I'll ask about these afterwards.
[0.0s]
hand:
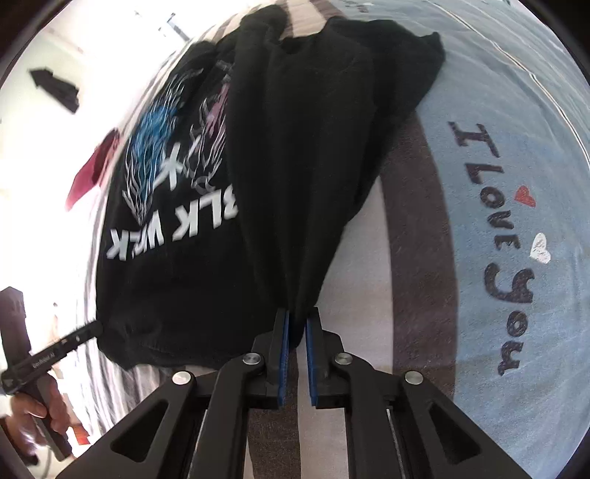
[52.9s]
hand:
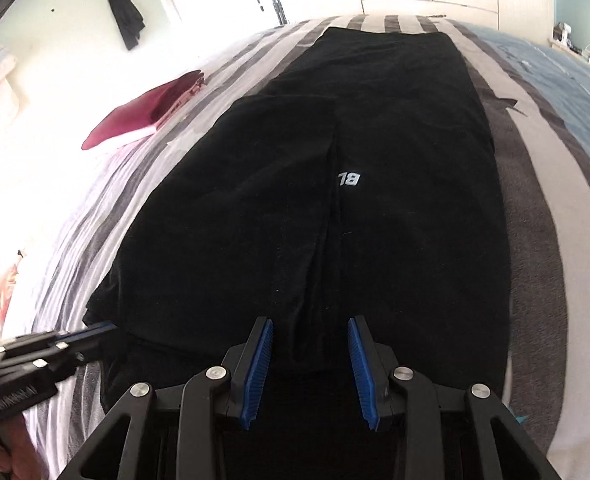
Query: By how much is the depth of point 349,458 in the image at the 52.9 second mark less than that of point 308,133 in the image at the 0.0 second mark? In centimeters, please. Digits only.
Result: 5.1
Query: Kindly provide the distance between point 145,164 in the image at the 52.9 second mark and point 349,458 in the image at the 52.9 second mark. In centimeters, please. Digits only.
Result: 37.7
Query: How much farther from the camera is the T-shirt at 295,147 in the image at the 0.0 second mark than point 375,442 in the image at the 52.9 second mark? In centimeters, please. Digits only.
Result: 5.1
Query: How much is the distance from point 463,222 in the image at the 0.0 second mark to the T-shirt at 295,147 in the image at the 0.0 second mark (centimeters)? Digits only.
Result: 12.9
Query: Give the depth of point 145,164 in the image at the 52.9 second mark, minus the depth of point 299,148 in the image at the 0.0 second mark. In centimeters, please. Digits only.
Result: 17.5
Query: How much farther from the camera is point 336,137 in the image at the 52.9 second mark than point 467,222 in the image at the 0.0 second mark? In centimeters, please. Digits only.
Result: 5.8
